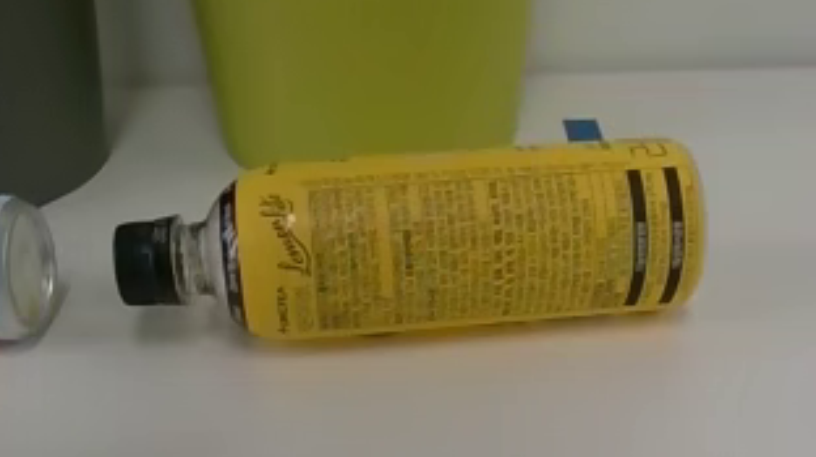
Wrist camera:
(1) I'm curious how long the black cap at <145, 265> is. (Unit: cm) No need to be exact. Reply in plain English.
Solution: around 3 centimetres
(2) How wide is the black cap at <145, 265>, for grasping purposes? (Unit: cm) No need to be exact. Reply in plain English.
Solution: 2 centimetres
